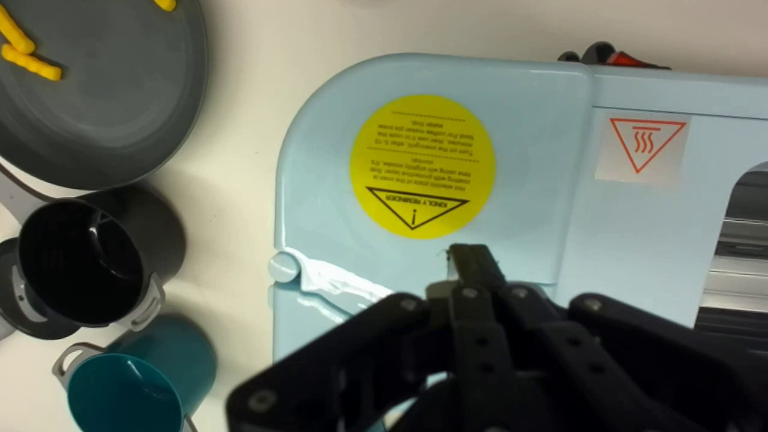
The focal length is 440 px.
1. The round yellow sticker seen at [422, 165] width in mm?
65
